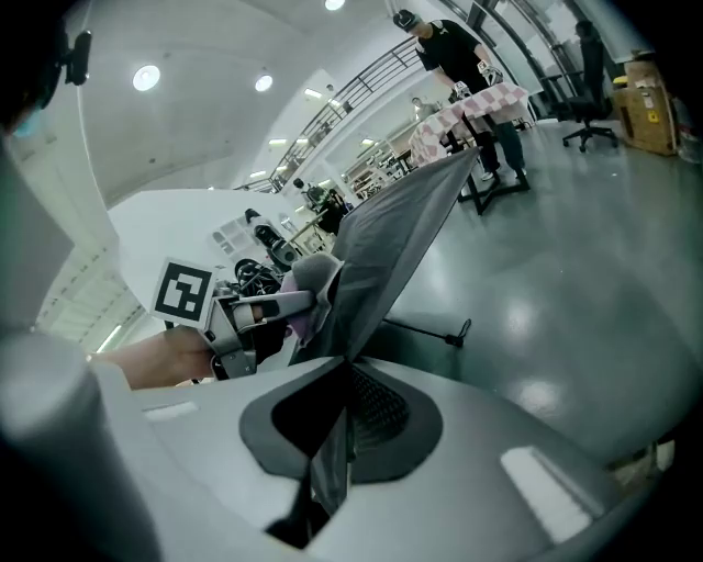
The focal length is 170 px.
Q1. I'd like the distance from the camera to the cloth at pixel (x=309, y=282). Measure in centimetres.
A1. 23.9 cm

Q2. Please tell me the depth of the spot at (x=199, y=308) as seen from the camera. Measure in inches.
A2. 5.2 in

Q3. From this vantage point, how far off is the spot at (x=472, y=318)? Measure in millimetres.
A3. 568 mm

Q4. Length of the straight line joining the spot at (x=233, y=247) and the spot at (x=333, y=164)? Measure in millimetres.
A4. 4696 mm

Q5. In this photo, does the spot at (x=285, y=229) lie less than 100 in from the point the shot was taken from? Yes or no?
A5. no

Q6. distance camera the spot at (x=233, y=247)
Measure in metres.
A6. 2.873 m

